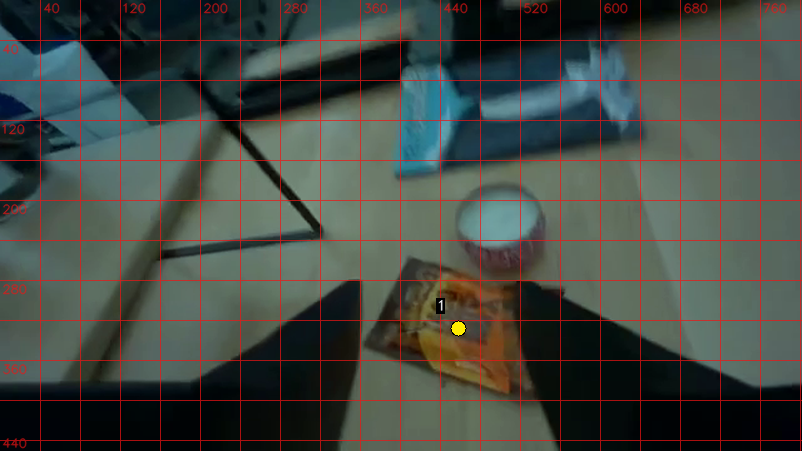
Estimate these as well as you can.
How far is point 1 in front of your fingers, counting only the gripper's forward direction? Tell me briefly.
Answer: Point 1: 13.3 centimeters.
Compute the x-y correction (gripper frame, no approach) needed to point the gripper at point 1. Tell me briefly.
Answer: That's 2.5 centimeters right and 9.8 centimeters down.
